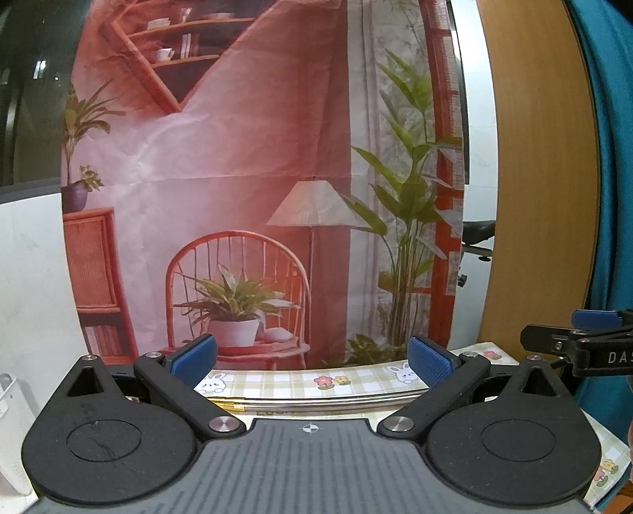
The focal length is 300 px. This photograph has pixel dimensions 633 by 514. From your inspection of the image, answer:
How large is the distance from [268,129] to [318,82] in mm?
196

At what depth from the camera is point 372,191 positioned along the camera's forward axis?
0.793 m

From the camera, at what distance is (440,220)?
0.850 m

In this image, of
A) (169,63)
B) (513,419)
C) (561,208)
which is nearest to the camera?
(513,419)

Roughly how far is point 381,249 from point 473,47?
4.394 feet

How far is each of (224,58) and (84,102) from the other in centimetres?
44.4

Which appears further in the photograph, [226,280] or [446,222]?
[446,222]

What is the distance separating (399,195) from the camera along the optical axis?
0.810 metres

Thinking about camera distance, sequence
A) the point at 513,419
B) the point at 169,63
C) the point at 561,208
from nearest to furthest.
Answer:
the point at 513,419 < the point at 561,208 < the point at 169,63

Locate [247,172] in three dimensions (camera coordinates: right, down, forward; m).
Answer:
(-0.164, -0.240, 0.722)

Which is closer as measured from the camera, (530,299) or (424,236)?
(530,299)

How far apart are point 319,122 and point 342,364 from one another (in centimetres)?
72.7

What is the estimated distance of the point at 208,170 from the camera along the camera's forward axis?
702mm

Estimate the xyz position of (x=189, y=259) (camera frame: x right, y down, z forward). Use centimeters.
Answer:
(-32.6, -1.8, 74.6)

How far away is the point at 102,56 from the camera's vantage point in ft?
1.779

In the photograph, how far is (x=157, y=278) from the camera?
0.739 meters

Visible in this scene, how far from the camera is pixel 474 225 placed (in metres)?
1.023

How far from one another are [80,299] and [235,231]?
1.787ft

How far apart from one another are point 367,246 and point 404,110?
16.79 inches

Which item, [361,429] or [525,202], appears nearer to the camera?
[361,429]

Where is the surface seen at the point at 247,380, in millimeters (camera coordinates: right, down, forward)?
(-149, 264, 641)

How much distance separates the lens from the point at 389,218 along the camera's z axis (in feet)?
2.689

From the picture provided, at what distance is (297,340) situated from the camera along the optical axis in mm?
863
